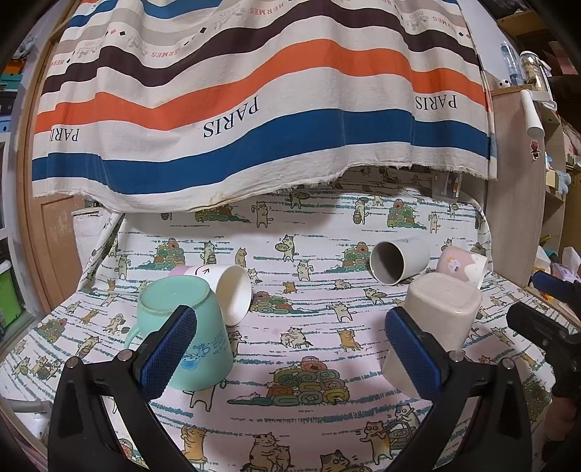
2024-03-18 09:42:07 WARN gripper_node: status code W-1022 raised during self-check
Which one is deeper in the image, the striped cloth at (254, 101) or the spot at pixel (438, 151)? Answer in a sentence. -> Of the two, the spot at pixel (438, 151) and the striped cloth at (254, 101), the farther is the spot at pixel (438, 151).
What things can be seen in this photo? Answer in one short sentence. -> There are several cups and mugs, a patterned cloth, a striped cloth with lettering, shelves and black gripper fingers.
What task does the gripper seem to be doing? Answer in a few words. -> Picking up or arranging cups.
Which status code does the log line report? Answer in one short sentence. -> The log line reports status code W-1022.
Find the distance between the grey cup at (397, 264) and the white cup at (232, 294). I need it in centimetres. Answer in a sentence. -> Measured in 3D, the distance from the grey cup at (397, 264) to the white cup at (232, 294) is 32 cm.
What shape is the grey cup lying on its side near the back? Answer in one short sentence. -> It is roughly cylindrical with a round open end.
